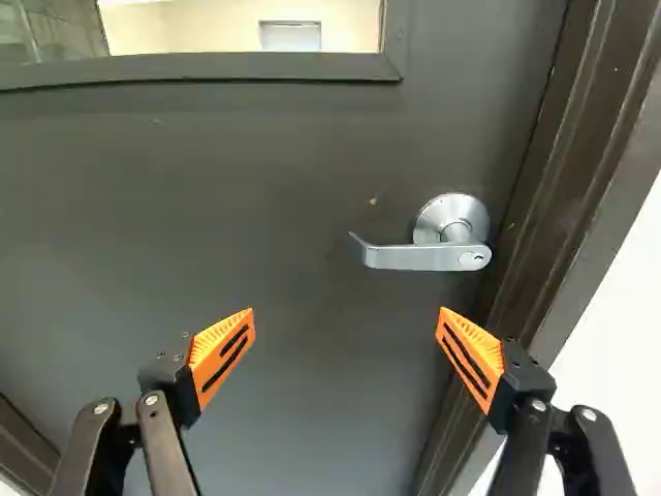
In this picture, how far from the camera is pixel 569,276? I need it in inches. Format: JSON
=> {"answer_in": 8.3}
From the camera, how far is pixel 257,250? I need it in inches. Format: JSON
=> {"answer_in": 12.0}
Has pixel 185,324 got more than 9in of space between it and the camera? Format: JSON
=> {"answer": true}
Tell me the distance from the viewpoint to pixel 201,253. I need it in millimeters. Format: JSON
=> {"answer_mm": 307}
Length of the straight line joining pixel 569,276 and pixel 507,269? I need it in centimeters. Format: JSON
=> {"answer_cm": 6.1}
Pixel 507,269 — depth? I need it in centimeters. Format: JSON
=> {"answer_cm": 26.9}
